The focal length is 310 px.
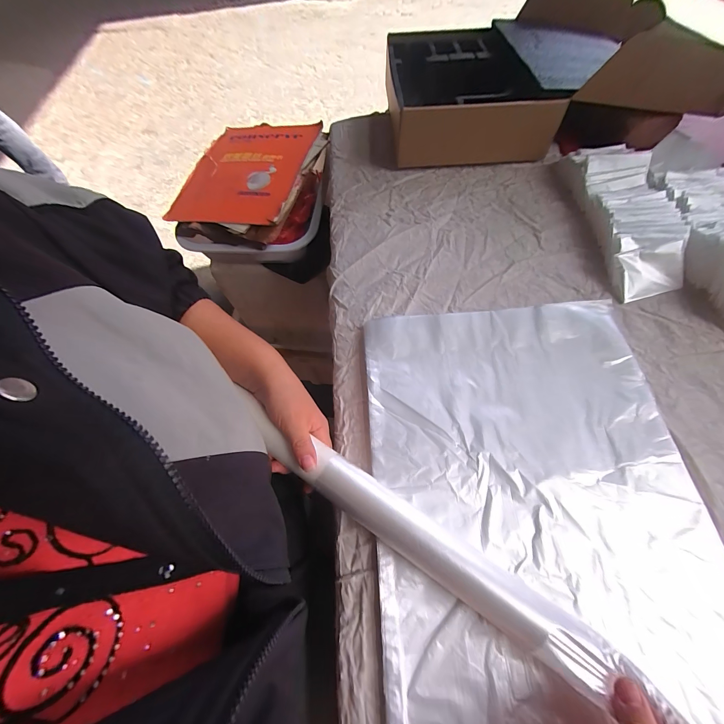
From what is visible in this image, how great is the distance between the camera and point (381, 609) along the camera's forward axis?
269 mm

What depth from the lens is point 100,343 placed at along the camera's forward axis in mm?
176

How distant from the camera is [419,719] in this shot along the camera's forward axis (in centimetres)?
24.1

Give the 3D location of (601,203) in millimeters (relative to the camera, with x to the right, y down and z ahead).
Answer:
(340, -225, 439)

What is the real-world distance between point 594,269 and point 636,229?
0.207 ft

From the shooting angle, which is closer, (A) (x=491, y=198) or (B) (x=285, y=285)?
(A) (x=491, y=198)

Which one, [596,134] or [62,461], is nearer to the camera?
[62,461]

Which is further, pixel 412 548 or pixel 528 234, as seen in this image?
pixel 528 234

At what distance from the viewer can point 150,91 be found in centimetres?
173.3

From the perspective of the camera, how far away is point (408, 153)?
0.568m

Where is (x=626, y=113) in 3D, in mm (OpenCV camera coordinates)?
(423, -397, 495)

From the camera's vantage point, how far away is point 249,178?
596 millimetres

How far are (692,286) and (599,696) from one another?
19.04 inches

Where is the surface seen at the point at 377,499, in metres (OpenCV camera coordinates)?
(0.014, 0.125, 0.282)

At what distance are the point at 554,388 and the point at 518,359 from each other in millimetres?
50

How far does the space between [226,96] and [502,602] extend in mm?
2402

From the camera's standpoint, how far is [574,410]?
340 mm

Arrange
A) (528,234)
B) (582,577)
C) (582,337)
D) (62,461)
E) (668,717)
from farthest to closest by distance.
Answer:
(528,234), (582,337), (582,577), (668,717), (62,461)

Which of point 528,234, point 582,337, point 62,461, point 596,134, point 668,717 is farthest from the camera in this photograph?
point 596,134

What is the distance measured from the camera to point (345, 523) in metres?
0.314

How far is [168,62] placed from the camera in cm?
189.2

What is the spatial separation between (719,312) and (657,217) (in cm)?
14.5

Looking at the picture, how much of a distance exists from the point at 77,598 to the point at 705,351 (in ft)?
1.999
